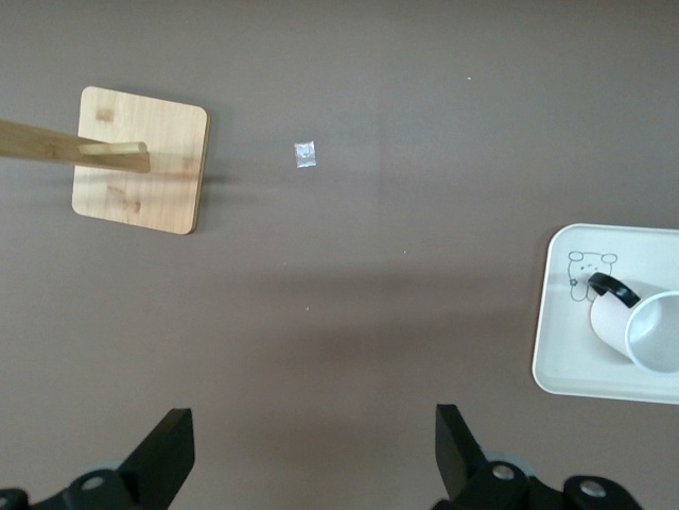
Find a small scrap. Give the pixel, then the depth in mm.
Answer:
(306, 154), 514 mm

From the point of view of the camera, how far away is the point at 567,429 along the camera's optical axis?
0.54 meters

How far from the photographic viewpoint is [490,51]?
0.49 m

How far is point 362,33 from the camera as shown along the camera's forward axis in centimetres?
49.1

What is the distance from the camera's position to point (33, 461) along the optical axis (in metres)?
0.59

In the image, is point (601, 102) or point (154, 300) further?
point (154, 300)

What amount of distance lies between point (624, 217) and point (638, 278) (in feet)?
0.26

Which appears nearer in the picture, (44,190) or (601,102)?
(601,102)

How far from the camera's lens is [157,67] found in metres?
0.51

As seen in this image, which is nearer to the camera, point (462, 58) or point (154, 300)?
point (462, 58)

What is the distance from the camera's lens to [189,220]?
1.728 feet

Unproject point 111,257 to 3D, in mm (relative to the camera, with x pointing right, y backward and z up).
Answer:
(-309, -546, 3)

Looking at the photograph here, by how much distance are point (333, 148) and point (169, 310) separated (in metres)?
0.31

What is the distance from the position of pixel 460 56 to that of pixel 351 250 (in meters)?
0.27

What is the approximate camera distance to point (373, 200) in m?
0.52

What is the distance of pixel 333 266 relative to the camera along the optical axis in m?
0.53

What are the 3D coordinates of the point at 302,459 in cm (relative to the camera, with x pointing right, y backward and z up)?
(-5.6, -57.0, -27.8)

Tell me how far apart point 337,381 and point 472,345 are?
184 mm
